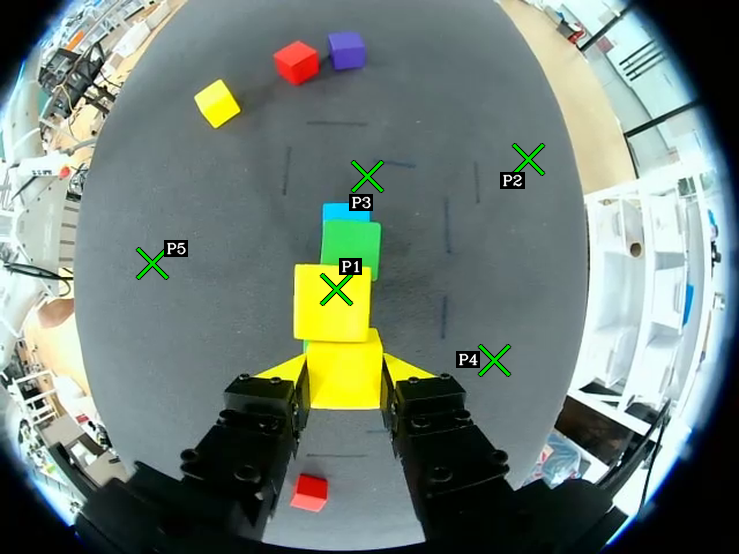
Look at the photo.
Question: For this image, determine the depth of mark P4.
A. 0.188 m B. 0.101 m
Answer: A.

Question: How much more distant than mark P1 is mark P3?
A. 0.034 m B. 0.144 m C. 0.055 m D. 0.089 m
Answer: D.

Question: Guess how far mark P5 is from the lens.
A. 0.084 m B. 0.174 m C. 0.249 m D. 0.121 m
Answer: B.

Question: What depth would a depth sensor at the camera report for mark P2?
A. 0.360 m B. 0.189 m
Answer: B.

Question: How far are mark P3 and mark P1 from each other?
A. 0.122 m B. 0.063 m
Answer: A.

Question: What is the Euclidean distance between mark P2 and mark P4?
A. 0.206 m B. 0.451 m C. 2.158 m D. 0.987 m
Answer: A.

